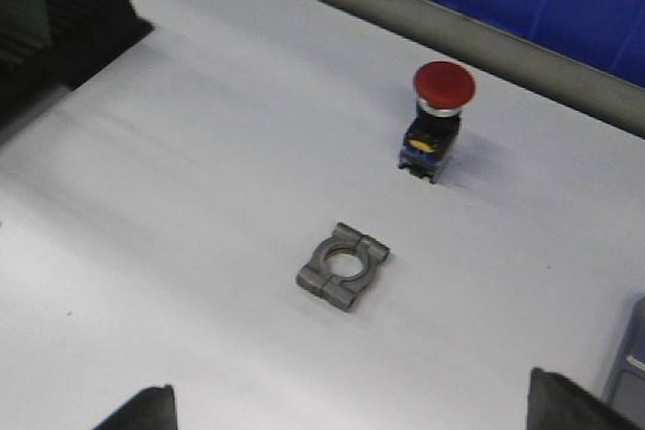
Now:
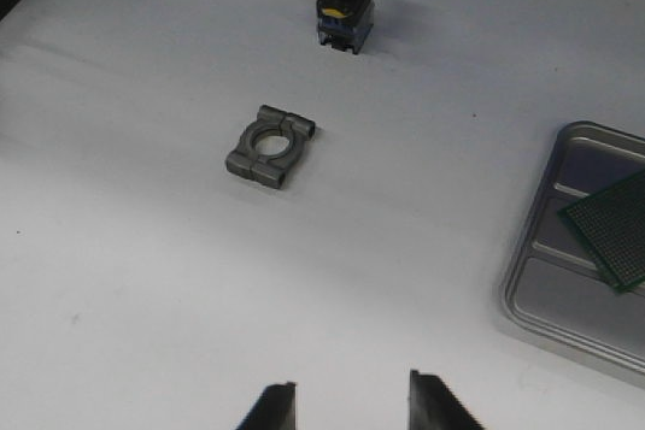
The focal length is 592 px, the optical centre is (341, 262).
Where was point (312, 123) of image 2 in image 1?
[387, 249]
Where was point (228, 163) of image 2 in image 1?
[299, 278]
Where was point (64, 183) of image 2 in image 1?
[123, 270]
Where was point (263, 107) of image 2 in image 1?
[339, 225]
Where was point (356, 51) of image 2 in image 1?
[433, 180]
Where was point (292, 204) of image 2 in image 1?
[361, 331]
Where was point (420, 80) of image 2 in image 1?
[496, 221]
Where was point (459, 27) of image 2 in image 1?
[537, 174]
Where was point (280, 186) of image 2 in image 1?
[348, 308]
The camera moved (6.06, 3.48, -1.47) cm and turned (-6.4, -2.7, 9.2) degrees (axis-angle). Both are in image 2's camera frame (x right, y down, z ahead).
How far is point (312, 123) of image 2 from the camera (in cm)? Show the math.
Match in image 1: (387, 249)
Lens distortion: small
Without the rotation = (387, 249) rotated by (6.4, 2.7, -9.2) degrees = (408, 173)
Parallax in x = 408 - 312 = 96 px
Pixels from centre = 408 - 341 = 67 px
Depth = (focal length * move right - pixels from centre * move ahead) / parallax = (592 * 6.06 - 67 * (-1.47)) / 96 = (3587.52 - (-98.49)) / 96 = 3686.01 / 96 = 38.4 cm
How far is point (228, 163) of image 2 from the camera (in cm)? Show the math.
Match in image 1: (299, 278)
Lens distortion: small
Without the rotation = (299, 278) rotated by (6.4, 2.7, -9.2) degrees = (325, 216)
Parallax in x = 325 - 228 = 97 px
Pixels from centre = 325 - 341 = -16 px
Depth = (focal length * move right - pixels from centre * move ahead) / parallax = (592 * 6.06 - (-16) * (-1.47)) / 97 = (3587.52 - 23.52) / 97 = 3564 / 97 = 36.7 cm
